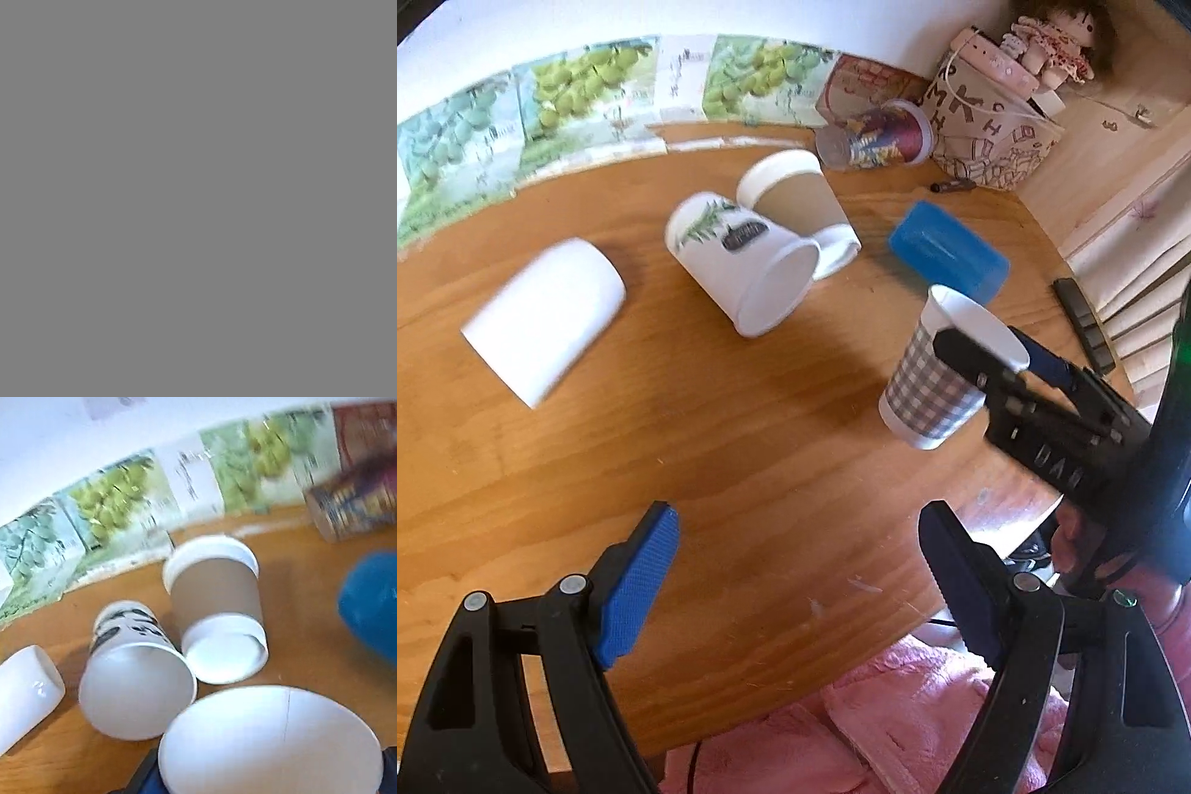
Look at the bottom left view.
Compute the depth of the spot at (244, 664) in camera coordinates. Measure in m. Tell me briefly.
Answer:
About 0.231 m from the camera.
Where along the depth axis is the spot at (10, 662), counting from the camera (m)? Answer in a sentence.
Answer:
Its depth is about 0.276 m.
What's the camera's distance to the spot at (366, 585) (m)? Answer in a sentence.
Answer:
It's 0.200 m away.
between the spot at (337, 682) and the spot at (17, 397) which is further from camera
Answer in a sentence.
Answer:
I think the spot at (17, 397).
Q: distance between the spot at (366, 585) and the spot at (17, 397) (m)? Tell me briefly.
Answer:
Straight line: 0.468 m.
What is the depth value of the spot at (11, 405) (m)? Answer in a sentence.
Answer:
I'd estimate 0.391 m.
